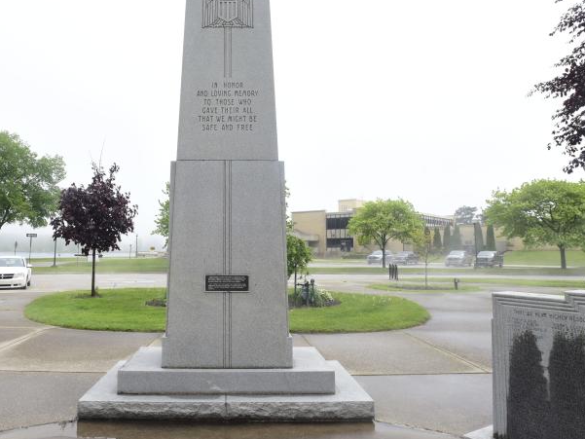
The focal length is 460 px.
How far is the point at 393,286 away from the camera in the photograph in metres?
22.0

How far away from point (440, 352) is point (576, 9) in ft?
22.3

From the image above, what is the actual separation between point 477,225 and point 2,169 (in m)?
59.1

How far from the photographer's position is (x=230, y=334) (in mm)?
4903

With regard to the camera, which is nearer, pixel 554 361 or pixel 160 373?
pixel 554 361

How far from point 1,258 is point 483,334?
19524mm

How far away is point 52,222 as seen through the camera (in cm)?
1565

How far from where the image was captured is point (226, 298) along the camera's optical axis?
495 centimetres

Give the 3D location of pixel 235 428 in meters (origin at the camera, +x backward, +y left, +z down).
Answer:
(-4.19, 0.53, 1.85)

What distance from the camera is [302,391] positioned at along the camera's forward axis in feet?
15.3

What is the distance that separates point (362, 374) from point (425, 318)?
19.0ft

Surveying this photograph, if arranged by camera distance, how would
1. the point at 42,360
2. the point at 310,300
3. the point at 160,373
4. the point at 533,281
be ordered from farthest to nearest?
the point at 533,281
the point at 310,300
the point at 42,360
the point at 160,373

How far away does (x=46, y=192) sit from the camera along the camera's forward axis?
4694cm

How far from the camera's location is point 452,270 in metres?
40.2

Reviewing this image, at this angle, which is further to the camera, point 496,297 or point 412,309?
point 412,309

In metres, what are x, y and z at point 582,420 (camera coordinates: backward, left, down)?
(-3.21, -1.76, 1.23)

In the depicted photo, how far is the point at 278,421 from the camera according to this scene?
4375 mm

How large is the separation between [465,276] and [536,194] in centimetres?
1943

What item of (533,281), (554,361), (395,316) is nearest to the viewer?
(554,361)

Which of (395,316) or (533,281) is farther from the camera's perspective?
(533,281)

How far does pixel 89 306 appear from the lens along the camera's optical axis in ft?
41.3

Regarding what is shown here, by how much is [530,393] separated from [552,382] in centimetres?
20

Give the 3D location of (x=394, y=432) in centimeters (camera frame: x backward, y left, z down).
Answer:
(-430, -85, 184)
